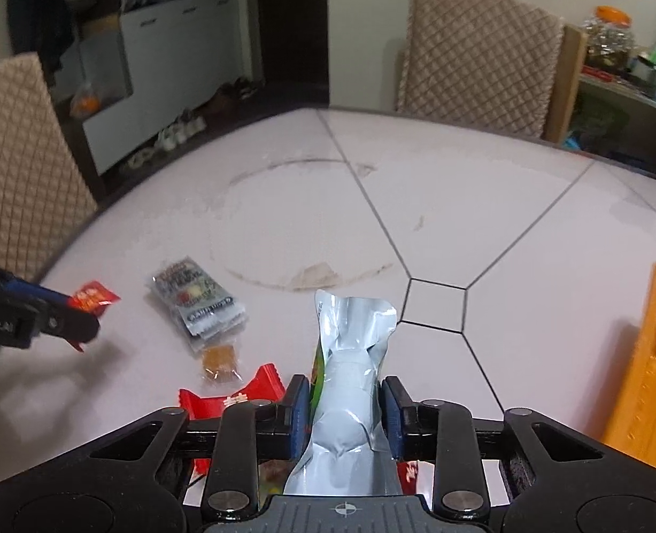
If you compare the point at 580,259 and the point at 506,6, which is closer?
the point at 580,259

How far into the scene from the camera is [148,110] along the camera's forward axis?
2.100m

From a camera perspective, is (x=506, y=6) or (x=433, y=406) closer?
(x=433, y=406)

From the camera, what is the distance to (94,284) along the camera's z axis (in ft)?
0.738

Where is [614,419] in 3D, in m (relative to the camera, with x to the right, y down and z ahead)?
(0.132, 0.070, 0.141)

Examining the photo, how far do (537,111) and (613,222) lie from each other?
2.443 feet

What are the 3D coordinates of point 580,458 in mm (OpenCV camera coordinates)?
(52, 39, 64)

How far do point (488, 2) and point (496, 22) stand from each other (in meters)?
0.063

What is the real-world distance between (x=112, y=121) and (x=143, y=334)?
6.851 feet

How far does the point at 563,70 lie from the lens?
2.646 feet

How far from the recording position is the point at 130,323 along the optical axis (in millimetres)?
284

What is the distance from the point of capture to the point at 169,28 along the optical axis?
200.0cm

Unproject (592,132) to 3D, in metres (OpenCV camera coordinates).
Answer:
(0.876, -0.466, 1.073)

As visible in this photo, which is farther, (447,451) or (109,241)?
(109,241)

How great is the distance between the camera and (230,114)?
2546 mm

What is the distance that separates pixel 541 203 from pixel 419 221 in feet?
0.502

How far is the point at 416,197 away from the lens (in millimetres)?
397

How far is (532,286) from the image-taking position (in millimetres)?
299

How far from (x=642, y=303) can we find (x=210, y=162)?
499mm

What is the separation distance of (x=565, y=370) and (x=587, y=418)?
40 millimetres

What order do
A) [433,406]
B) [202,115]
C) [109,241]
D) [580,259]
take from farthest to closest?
[202,115] → [109,241] → [580,259] → [433,406]

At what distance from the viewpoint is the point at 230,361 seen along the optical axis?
24.0cm

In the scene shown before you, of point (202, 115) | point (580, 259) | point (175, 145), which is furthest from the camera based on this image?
point (202, 115)
